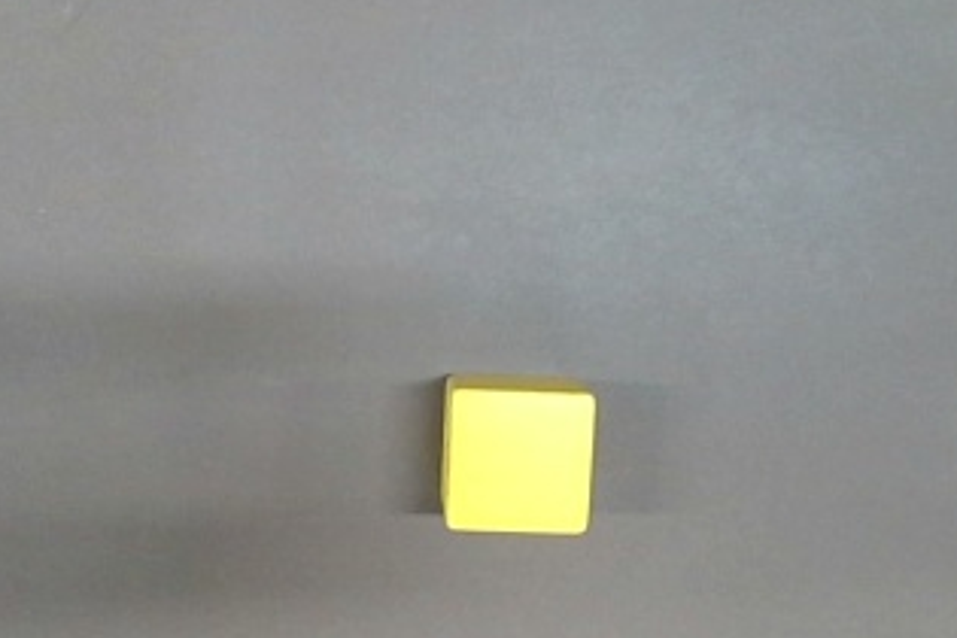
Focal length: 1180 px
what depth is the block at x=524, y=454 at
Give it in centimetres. 40.5 cm
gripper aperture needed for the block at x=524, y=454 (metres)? 0.052 m
